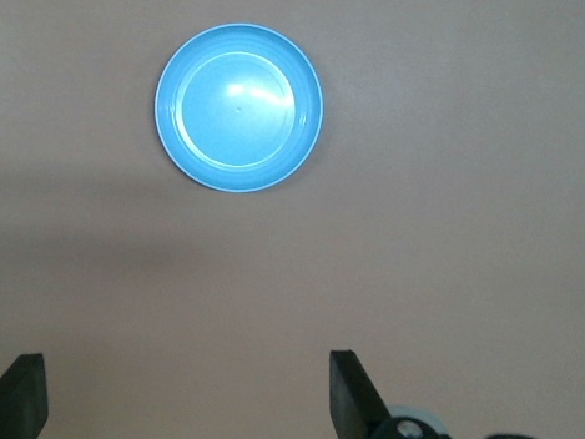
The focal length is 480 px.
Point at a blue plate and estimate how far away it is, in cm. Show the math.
Position in the image: (238, 102)
Edges: (239, 24), (239, 191)
Span in the image = 191 − 24 = 167 px
Actual span ≈ 19.7 cm
Depth = focal length × actual span ÷ span in the image = 480 × 19.7 ÷ 167 = 56.6 cm
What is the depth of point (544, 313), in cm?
61.6
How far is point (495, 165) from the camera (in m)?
0.595
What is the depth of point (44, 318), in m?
0.632
